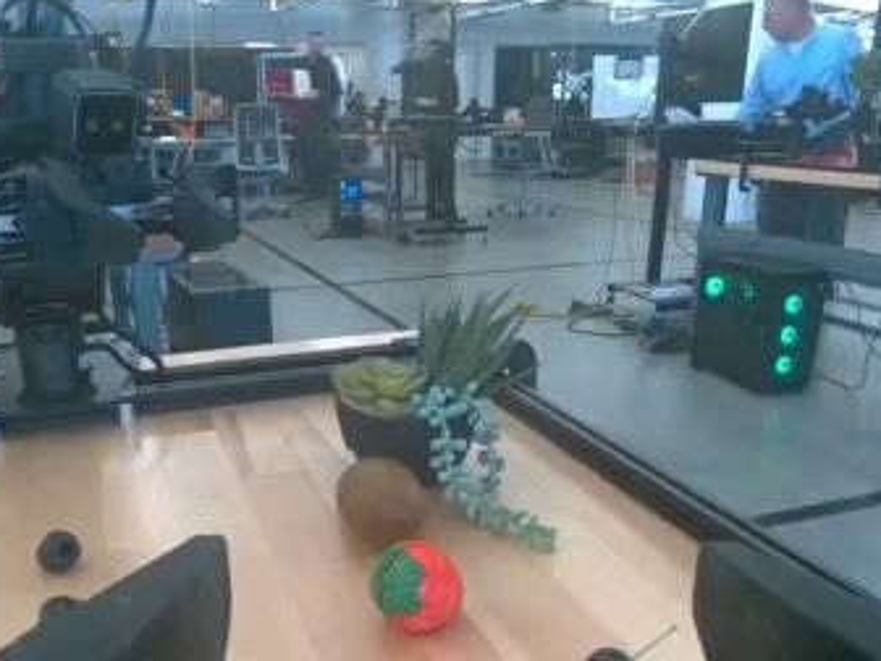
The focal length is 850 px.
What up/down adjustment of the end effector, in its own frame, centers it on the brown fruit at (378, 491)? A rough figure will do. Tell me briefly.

Shift 0.14 meters down.

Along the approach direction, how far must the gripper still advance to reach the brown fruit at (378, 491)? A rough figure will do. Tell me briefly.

Something like 0.36 meters.

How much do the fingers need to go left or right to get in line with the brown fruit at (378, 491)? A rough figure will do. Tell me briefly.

Approximately 0.01 meters to the left.

